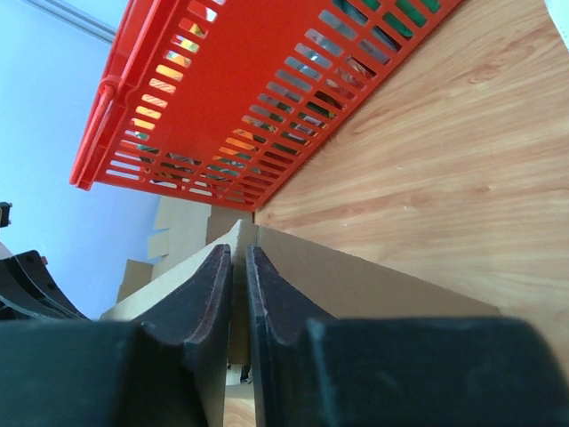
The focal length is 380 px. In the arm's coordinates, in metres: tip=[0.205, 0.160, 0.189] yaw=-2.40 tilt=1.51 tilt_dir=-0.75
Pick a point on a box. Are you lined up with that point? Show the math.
Box: at (368, 280)
Going straight down, the gripper lands at: (490, 334)
Offset right in the image ≈ 0.012 m, after correcting for the viewing angle (in raw pixels, the point is left of the landing spot)
Offset up in the image ≈ 0.001 m
Image right, in the arm's axes = (cos(yaw), sin(yaw)) = (cos(-2.40), sin(-2.40)) = (-0.737, -0.675)
Image up, in the arm's axes = (-sin(yaw), cos(yaw)) = (0.675, -0.737)
Move = offset right × image right + offset up × image up = 0.012 × (-0.737, -0.675) + 0.001 × (0.675, -0.737) = (-0.008, -0.009) m
Goal = tip + move = (0.205, 0.160) + (-0.008, -0.009) = (0.197, 0.151) m
Distance to move = √((-0.008)² + (-0.009)²) = 0.012 m
Lined up (within 0.02 m)? 0.012 < 0.02, so yes
